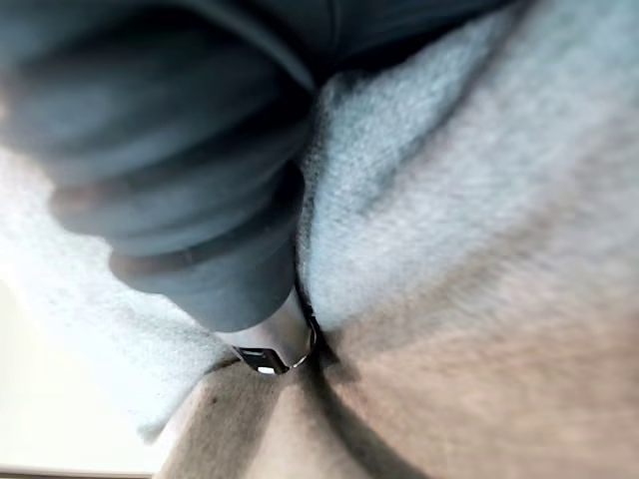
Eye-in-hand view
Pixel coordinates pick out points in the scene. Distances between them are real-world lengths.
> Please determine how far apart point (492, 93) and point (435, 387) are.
5.6 cm
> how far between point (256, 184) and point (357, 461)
7.0 cm
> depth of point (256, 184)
5.9 cm
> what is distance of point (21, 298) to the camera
8.1 cm
